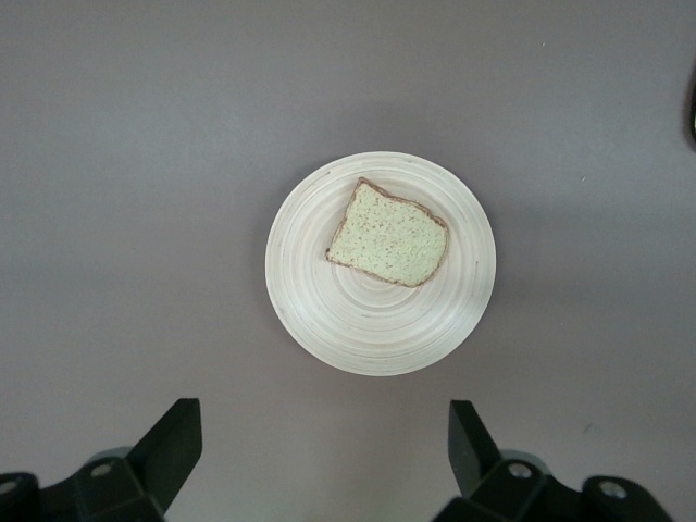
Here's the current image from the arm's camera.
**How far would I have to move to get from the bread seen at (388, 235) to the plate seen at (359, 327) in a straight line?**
139 mm

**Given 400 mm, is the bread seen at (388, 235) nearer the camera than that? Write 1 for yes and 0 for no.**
0

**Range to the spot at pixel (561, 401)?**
639 mm

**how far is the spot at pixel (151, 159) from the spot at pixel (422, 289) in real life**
409 mm

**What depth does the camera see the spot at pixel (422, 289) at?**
584 mm

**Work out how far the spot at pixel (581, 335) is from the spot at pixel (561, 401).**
109 mm

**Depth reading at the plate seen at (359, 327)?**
594 mm

